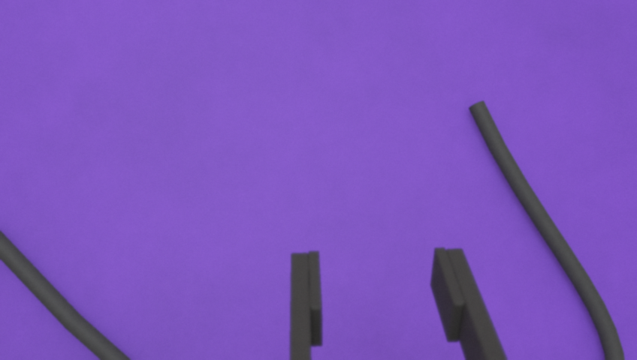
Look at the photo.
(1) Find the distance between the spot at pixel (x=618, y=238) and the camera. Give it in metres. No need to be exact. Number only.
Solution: 0.21
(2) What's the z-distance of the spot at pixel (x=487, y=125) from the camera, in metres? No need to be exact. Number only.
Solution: 0.21
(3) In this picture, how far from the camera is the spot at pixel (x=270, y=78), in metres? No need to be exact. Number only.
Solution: 0.21
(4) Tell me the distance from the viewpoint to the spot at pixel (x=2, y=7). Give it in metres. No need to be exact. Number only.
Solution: 0.22
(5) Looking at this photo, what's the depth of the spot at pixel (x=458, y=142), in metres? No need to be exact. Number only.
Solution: 0.21
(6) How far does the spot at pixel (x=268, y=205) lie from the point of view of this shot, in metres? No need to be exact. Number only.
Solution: 0.20
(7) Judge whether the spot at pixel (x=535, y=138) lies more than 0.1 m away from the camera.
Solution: Yes.
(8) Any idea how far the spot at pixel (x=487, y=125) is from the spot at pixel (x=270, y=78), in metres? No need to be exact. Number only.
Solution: 0.08
